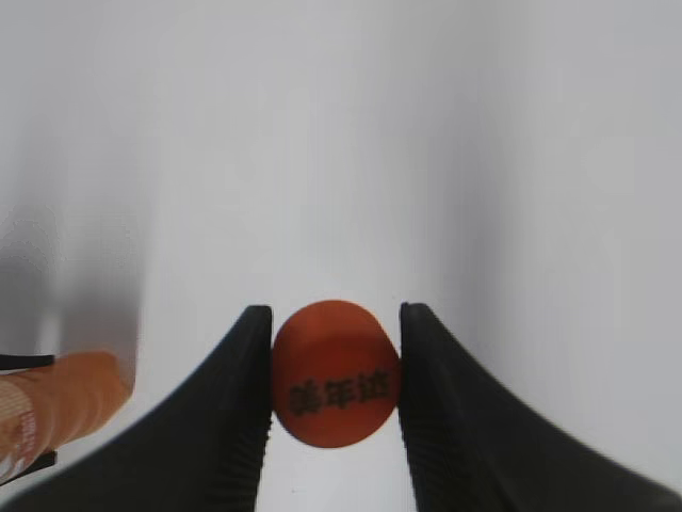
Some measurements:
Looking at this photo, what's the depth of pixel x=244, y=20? Somewhere near 42.2cm.
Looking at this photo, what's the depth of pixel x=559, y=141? Somewhere near 39.5cm.
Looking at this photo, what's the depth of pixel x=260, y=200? Somewhere near 41.0cm.
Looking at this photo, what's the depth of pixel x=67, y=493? Somewhere near 5.8cm.
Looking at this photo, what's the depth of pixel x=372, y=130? Somewhere near 40.7cm.
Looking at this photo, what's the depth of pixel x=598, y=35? Somewhere near 39.7cm.
